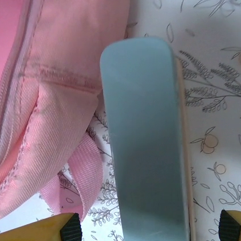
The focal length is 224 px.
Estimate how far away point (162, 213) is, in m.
0.102
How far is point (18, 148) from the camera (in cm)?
11.6
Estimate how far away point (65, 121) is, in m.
0.119
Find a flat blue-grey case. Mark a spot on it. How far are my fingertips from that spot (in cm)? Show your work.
Where the fingertips would meet: at (149, 222), depth ≈ 9.3 cm
Flat blue-grey case: at (144, 132), depth ≈ 9.7 cm
Forward = object depth − fingertip depth = 9.7 − 9.3 = 0.4 cm
Right of the fingertips ≈ -0.2 cm
Down from the fingertips ≈ -3.8 cm
Distance = √(forward² + right² + down²) = √(0.4² + (-0.2)² + (-3.8)²) = 3.8 cm
